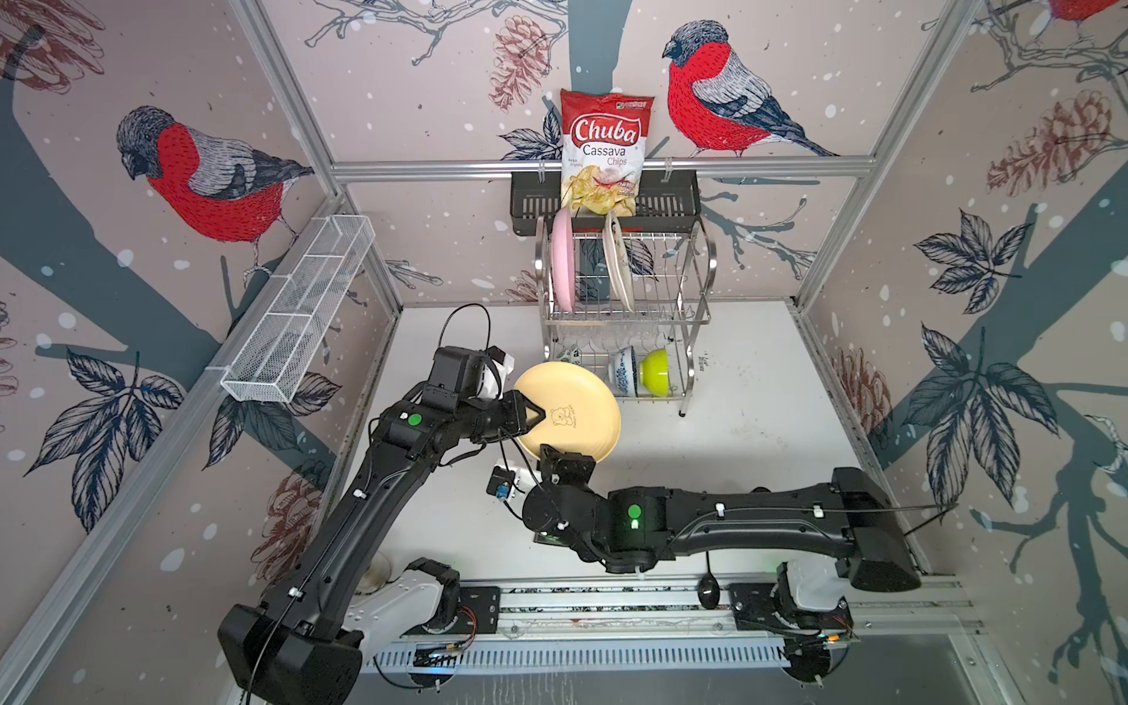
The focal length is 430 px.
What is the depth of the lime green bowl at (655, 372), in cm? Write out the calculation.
Actual size ≈ 10.2 cm
Endpoints: (655, 349), (655, 395)
Size in the image = 395 − 349 = 46 px
Depth = focal length × actual size ÷ size in the image = 430 × 10.2 ÷ 46 = 95.3 cm
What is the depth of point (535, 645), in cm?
72.0
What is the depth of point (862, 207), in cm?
101.1
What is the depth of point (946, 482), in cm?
79.0
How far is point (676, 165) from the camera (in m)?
0.935
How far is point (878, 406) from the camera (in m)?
0.970
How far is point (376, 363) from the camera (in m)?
1.171
